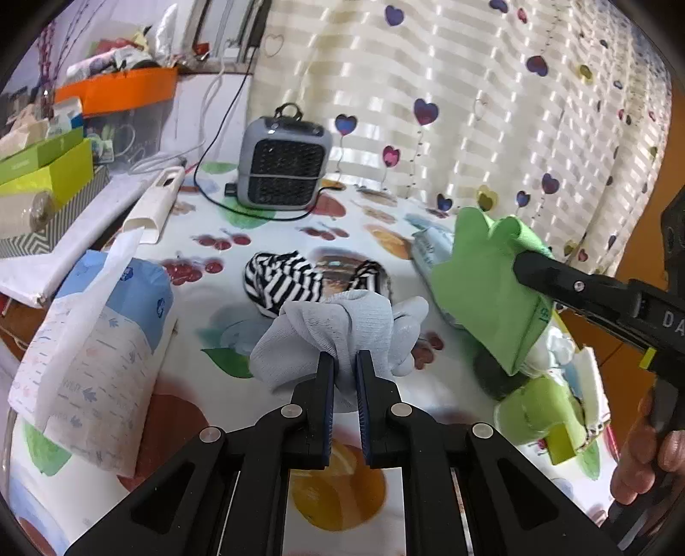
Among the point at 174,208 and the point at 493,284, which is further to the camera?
the point at 174,208

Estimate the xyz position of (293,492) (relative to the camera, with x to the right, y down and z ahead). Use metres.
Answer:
(-0.031, 0.128, 0.130)

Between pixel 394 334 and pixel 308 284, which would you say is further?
pixel 308 284

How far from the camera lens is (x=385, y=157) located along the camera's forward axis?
515 mm

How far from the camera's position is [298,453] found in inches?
2.58

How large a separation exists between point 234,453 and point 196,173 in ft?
1.584

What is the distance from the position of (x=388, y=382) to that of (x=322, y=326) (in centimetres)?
4.1

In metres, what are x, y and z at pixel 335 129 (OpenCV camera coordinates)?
(-0.013, -0.324, 0.459)

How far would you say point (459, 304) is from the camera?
169mm

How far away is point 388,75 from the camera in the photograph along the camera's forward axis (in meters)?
0.393

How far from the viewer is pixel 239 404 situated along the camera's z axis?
0.164 metres

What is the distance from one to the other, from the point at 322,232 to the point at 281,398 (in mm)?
240

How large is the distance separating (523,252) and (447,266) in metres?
0.066

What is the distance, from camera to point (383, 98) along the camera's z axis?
16.95 inches

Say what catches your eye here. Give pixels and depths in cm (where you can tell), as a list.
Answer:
- grey fan heater (283,163): 30.3 cm
- white tube (154,205): 23.9 cm
- cloth (484,287): 14.6 cm
- tissue pack (99,351)
- pale grey sock (338,325): 12.2 cm
- black-and-white striped sock (283,287): 22.2 cm

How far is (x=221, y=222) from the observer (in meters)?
0.309

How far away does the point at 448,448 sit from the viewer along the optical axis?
0.211 ft

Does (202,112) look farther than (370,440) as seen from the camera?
Yes
